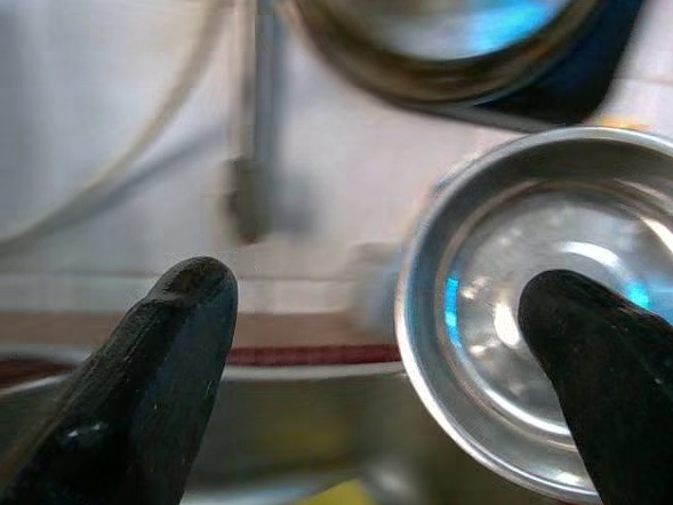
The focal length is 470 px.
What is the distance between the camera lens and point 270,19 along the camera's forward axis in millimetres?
383

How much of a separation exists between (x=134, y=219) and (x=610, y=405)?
0.410 meters

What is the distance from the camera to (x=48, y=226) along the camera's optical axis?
396 millimetres

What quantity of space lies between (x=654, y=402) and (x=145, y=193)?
0.409 m

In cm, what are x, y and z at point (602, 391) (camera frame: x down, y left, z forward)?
(2.3, -4.4, 7.4)

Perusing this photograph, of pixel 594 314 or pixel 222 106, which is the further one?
pixel 222 106

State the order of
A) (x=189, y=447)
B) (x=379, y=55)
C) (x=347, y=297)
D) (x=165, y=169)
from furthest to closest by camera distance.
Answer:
(x=347, y=297), (x=165, y=169), (x=379, y=55), (x=189, y=447)

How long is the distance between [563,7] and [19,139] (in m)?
0.442

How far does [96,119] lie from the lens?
37.9 cm

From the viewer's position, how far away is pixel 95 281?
0.423 meters

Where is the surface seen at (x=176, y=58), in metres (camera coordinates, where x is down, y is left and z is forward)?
(-0.158, 0.130, 0.376)

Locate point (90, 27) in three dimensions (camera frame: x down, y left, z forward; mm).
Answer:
(-175, 191, 361)

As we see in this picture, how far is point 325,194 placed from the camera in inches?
17.59

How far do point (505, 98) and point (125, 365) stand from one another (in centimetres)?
43.0

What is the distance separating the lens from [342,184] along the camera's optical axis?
0.448m

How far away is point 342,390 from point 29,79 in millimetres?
359

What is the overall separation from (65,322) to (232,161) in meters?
0.215

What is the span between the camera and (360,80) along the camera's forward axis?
0.387 m

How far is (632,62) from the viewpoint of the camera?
1.588ft

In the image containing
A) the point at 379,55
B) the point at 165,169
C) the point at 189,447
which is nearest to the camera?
the point at 189,447

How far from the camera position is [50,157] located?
1.247 ft

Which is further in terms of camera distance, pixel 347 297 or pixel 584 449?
pixel 347 297
